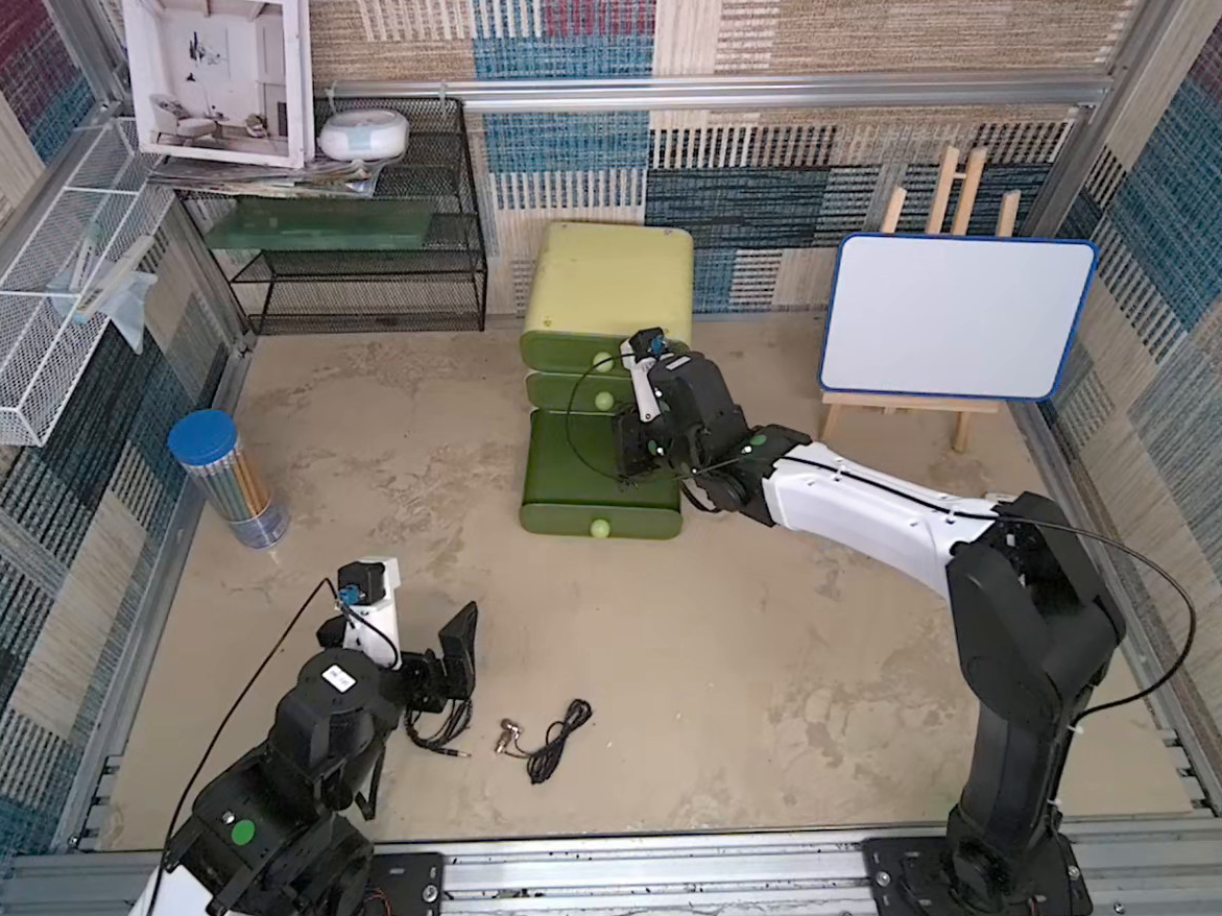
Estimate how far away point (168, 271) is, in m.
1.08
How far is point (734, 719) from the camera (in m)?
0.85
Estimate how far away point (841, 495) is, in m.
0.60
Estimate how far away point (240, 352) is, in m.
1.25
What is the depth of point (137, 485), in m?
1.00
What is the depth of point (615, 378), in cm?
91.4
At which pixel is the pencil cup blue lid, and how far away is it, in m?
(206, 442), 0.854 m
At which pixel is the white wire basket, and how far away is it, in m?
(6, 384), 0.711 m
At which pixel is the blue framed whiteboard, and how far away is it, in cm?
(908, 303), 99.3 cm
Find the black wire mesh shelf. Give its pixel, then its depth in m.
(363, 150), 0.880 m
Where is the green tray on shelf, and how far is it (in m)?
(253, 224), 1.000 m
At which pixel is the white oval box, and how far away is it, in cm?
(359, 135), 87.6 cm
